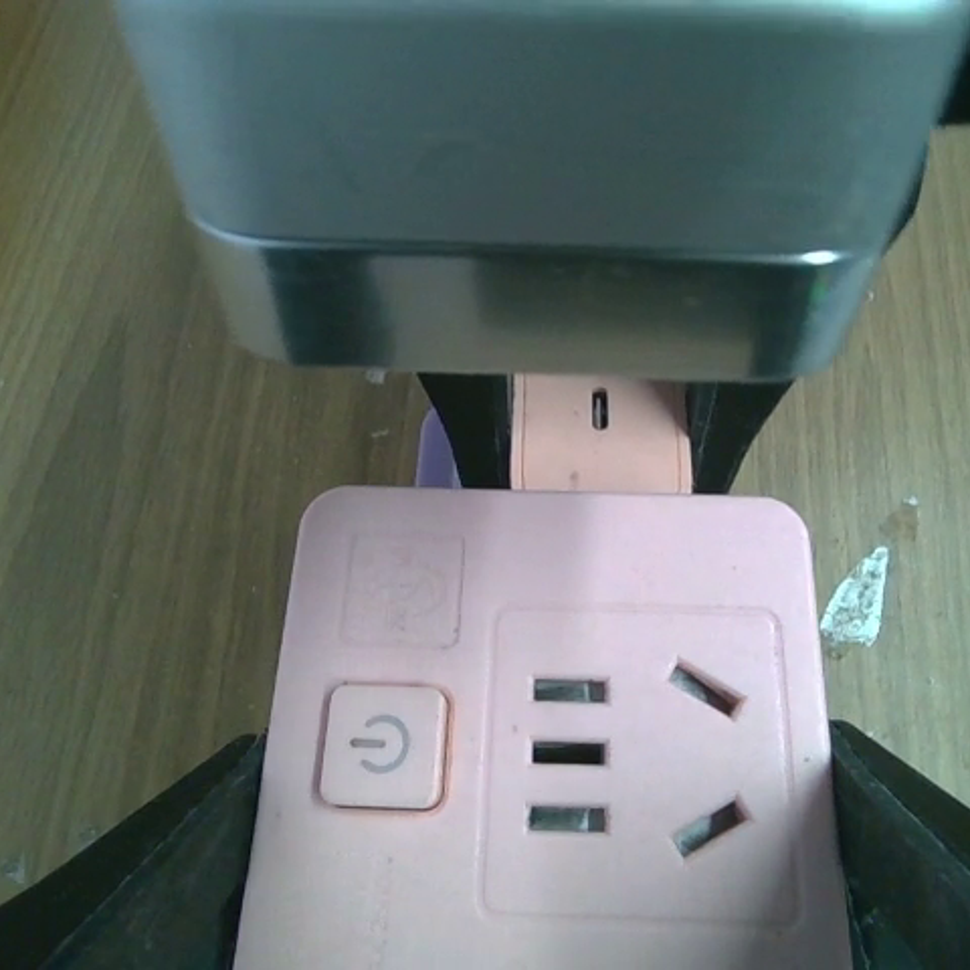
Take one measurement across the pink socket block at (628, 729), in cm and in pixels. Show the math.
Real size ≈ 5.7 cm
Opposite edges: (269, 729), (825, 729)
Size in the image = 825 - 269 = 556 px
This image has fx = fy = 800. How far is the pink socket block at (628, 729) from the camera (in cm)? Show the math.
Distance = focal length * real size / size in the image = 800 * 5.7 / 556 = 8.2 cm
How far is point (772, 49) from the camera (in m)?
0.034
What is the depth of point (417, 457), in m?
0.202
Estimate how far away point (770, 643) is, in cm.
8.4
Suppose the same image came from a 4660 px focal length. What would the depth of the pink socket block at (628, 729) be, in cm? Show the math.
Distance = focal length * real size / size in the image = 4660 * 5.7 / 556 = 47.8 cm
